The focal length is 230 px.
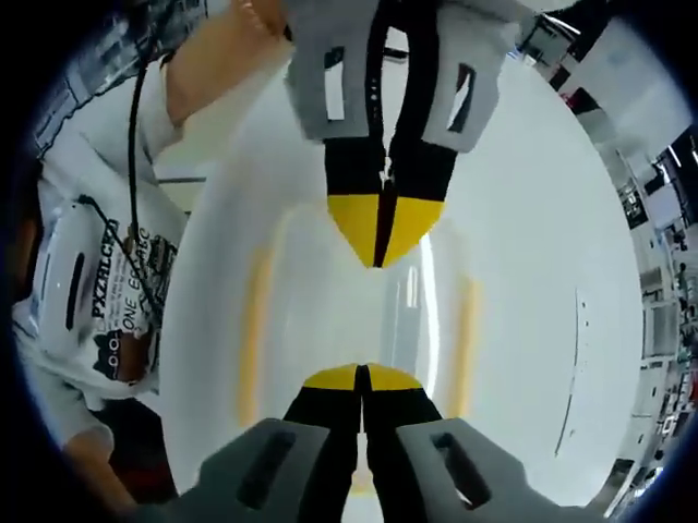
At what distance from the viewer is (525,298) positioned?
23.8 cm

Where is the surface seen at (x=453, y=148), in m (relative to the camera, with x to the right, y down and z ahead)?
(0.037, -0.046, 0.078)

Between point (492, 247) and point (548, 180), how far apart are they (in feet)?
0.858

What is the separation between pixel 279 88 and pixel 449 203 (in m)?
0.334

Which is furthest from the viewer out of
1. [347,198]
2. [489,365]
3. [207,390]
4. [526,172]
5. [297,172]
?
[526,172]

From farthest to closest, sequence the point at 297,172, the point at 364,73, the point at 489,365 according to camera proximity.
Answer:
the point at 297,172 > the point at 489,365 > the point at 364,73

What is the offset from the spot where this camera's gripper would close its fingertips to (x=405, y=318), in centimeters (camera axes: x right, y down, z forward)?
(3.1, -0.4, 8.6)

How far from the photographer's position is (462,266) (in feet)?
0.780

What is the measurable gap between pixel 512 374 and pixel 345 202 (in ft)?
0.877

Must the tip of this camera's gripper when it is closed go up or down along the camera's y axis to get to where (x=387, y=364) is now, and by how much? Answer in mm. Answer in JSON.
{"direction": "down", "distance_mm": 37}

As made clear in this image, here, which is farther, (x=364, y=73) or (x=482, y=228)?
(x=482, y=228)

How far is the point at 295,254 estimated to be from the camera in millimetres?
219

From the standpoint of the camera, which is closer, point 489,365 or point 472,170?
point 489,365

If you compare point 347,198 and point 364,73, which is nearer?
point 364,73

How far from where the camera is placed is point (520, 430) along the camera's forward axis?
186mm

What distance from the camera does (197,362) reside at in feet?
0.571

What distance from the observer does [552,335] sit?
0.229 metres

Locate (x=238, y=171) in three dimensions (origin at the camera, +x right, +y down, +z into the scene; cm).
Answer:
(-14.9, -11.4, 23.7)

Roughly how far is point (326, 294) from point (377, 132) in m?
0.158

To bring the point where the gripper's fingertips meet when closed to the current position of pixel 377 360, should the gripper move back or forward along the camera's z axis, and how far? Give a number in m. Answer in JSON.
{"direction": "forward", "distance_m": 0.072}

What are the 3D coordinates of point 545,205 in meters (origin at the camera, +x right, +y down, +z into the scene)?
(0.321, -0.104, 0.295)

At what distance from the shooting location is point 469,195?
268mm

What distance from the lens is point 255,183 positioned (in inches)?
9.25

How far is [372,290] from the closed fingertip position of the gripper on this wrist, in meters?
0.096

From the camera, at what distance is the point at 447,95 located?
0.066 meters

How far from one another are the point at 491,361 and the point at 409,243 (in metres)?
0.196

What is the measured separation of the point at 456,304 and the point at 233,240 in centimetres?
24.1
